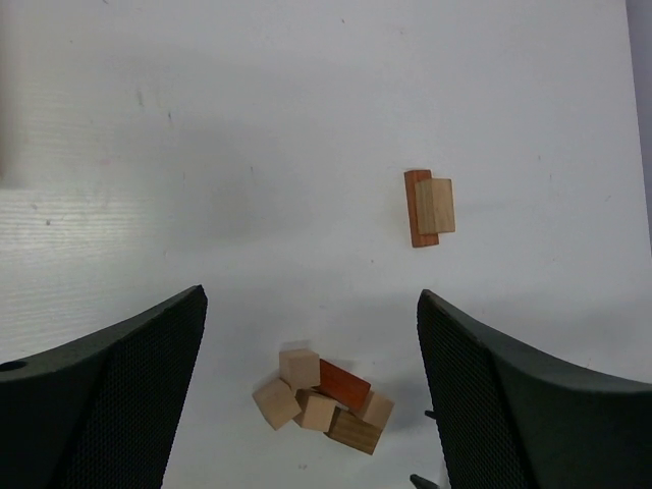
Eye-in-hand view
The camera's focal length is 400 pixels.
Input: Compute the depth of pixel 543,303 in camera coordinates.
A) 22.6 inches
B) 11.1 inches
Output: A)
Input: Which one is farther, camera-wise: pixel 266,22 or pixel 53,193?
A) pixel 53,193
B) pixel 266,22
Output: B)
Input: Does pixel 283,148 sit beyond the 40 inches mark from the camera?
A) Yes
B) No
Output: B)
Input: How far off is the tower @ 429,208 from whoever took this picture?
A) 31.4 inches
B) 56.8 inches
C) 17.3 inches
D) 9.6 inches
Output: C)
Input: How far back from the lens is pixel 378,200?
A) 11.6 inches
B) 27.5 inches
C) 17.8 inches
Output: C)
Input: Find the distance between pixel 374,179 and the camera.
A) 17.8 inches
B) 8.4 inches
Output: A)
Input: Now find how far the tower @ 429,208 is from pixel 579,100.
A) 15.8 inches
B) 10.2 inches
Output: A)
